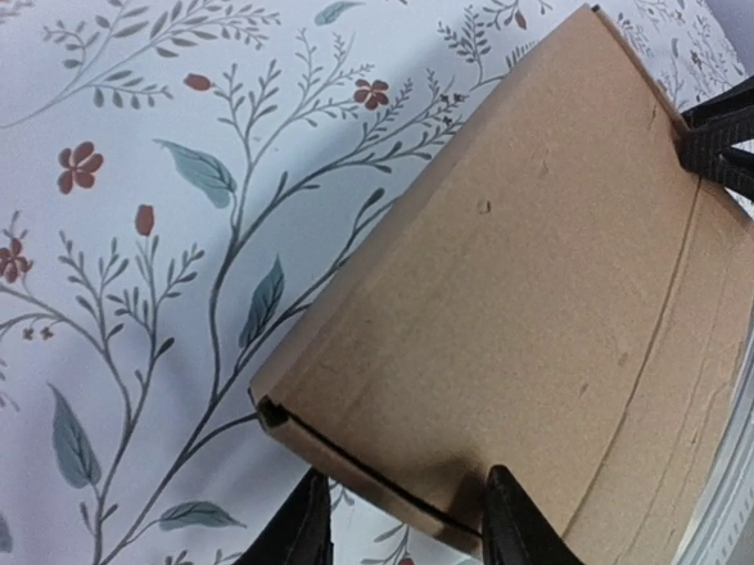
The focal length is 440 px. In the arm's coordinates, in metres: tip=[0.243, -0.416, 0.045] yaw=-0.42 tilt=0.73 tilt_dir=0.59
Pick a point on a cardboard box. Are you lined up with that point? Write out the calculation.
Cardboard box: pixel (541, 316)
Where the gripper would land, going straight down: (408, 488)
Gap right in the image ≈ 0.034 m
Gap up in the image ≈ 0.040 m
Image right, in the arm's axes = (cos(yaw), sin(yaw)) = (cos(-0.42), sin(-0.42)) = (0.913, -0.408)
Image up, in the arm's axes = (-sin(yaw), cos(yaw)) = (0.408, 0.913)
Move = gap right * image right + gap up * image up = 0.034 * (0.913, -0.408) + 0.040 * (0.408, 0.913) = (0.047, 0.023) m
New position = tip + move = (0.243, -0.416) + (0.047, 0.023) = (0.290, -0.393) m
Distance to move = sqrt(0.047^2 + 0.023^2) = 0.052 m
Lined up (within 0.02 m)? 0.052 >= 0.02, so no
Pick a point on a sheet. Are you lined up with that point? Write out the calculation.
Sheet: pixel (215, 121)
Where the gripper would land, going straight down: (408, 488)
Gap right in the image ≈ -0.050 m
Gap up in the image ≈ 0.102 m
Image right, in the arm's axes = (cos(yaw), sin(yaw)) = (cos(-0.42), sin(-0.42)) = (0.913, -0.408)
Image up, in the arm's axes = (-sin(yaw), cos(yaw)) = (0.408, 0.913)
Move = gap right * image right + gap up * image up = -0.050 * (0.913, -0.408) + 0.102 * (0.408, 0.913) = (-0.004, 0.114) m
New position = tip + move = (0.243, -0.416) + (-0.004, 0.114) = (0.239, -0.302) m
Distance to move = sqrt((-0.004)^2 + 0.114^2) = 0.114 m
Lined up (within 0.02 m)? 0.114 >= 0.02, so no
